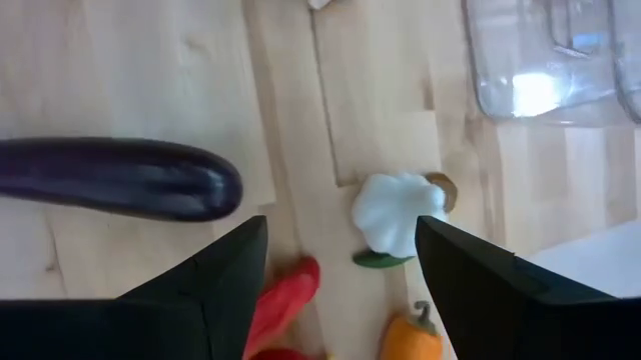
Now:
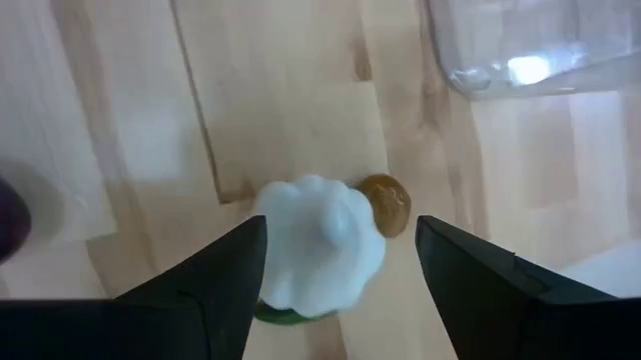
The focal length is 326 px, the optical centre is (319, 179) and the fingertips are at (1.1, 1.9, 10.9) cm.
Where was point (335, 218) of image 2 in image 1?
[433, 197]
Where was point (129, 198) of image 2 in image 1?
[284, 182]
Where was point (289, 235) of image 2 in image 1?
[396, 206]
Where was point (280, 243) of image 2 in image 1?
[389, 211]
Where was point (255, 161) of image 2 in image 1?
[361, 161]
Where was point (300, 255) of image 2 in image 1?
[402, 218]
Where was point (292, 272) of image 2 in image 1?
[396, 228]
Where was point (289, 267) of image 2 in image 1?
[394, 225]
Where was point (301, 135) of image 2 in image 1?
[389, 145]
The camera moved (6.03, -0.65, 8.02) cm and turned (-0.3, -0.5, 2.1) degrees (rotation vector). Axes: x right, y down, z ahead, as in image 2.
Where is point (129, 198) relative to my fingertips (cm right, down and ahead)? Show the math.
Same point in image 1: (284, 182)
Lens distortion: small
Without the rotation = (284, 182) rotated by (0.3, 0.5, -2.1) degrees = (287, 182)
Disparity in x = 287 − 129 = 158 px
Pixels from centre = 287 − 319 = -32 px
Depth = (focal length × move right − pixels from centre × move ahead) ÷ disparity = (326 × 6.03 − (-32) × 8.02) ÷ 158 = (1965.78 − (-256.64)) ÷ 158 = 2222.42 ÷ 158 = 14.1 cm
Right of the camera = (x − centre x) × depth ÷ focal length = (129 − 319) × 14.1 ÷ 326 = -8.2 cm
Down from the camera = (y − centre y) × depth ÷ focal length = (198 − 179) × 14.1 ÷ 326 = 0.8 cm
From the fingertips = (right, down, depth) − fingertips = (-8.2, 0.8, 14.1) − (1.1, 1.9, 10.9) = (-9.3, -1.1, 3.2) cm
Between the fingers? no
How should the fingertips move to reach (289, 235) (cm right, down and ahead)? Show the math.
Same point in image 1: (396, 206)
Lens distortion: small
Without the rotation = (396, 206) rotated by (0.3, 0.5, -2.1) degrees = (400, 201)
Disparity in x = 400 − 289 = 111 px
Pixels from centre = 400 − 319 = 81 px
Depth = (focal length × move right − pixels from centre × move ahead) ÷ disparity = (326 × 6.03 − 81 × 8.02) ÷ 111 = (1965.78 − 649.62) ÷ 111 = 1316.16 ÷ 111 = 11.9 cm
Right of the camera = (x − centre x) × depth ÷ focal length = (289 − 319) × 11.9 ÷ 326 = -1.1 cm
Down from the camera = (y − centre y) × depth ÷ focal length = (235 − 179) × 11.9 ÷ 326 = 2.0 cm
From the fingertips = (right, down, depth) − fingertips = (-1.1, 2.0, 11.9) − (1.1, 1.9, 10.9) = (-2.2, 0.1, 1.0) cm
Between the fingers? maybe
